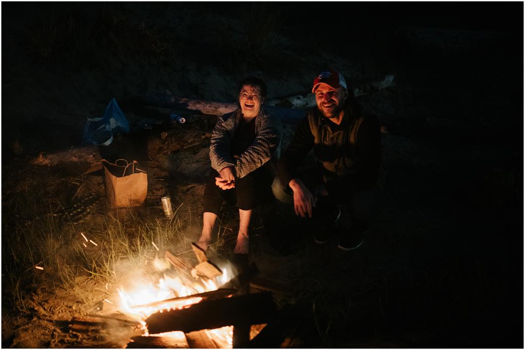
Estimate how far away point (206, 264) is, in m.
3.00
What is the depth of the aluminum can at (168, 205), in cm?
399.4
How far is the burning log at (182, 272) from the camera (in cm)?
314.5
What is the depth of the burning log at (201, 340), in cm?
262.1
